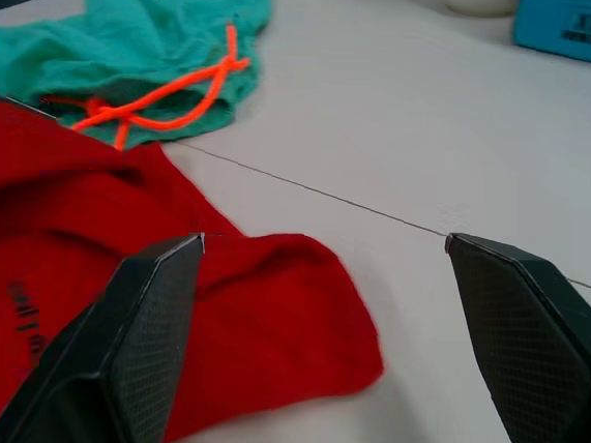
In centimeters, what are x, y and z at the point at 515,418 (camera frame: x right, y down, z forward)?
(4.0, 3.6, 7.2)

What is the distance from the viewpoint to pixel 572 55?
0.323m

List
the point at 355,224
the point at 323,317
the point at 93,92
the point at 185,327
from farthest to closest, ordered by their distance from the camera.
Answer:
the point at 93,92 > the point at 355,224 > the point at 323,317 > the point at 185,327

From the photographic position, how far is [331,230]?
8.07 inches

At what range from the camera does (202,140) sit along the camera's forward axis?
28.6 centimetres

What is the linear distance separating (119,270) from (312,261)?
110 mm

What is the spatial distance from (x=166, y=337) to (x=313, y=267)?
0.103 m

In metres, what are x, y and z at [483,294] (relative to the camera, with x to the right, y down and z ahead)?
(0.039, 0.015, 0.084)

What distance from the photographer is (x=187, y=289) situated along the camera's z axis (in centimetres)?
9.0

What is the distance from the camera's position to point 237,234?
19.9 centimetres

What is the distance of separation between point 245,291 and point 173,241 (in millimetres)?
81

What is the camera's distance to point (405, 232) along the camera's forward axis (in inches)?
7.76

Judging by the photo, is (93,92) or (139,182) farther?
(93,92)

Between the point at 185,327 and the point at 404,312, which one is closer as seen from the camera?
the point at 185,327

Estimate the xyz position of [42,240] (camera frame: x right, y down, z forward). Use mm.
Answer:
(-107, 8, 172)

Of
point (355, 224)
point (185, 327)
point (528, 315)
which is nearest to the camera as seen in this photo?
point (528, 315)

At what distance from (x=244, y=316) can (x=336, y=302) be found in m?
0.037

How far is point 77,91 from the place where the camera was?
272 millimetres

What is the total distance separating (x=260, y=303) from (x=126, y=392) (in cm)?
10.3

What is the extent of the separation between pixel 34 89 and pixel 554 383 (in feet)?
1.094

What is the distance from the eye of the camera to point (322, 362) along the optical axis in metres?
0.147

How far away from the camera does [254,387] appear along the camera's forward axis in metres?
0.140
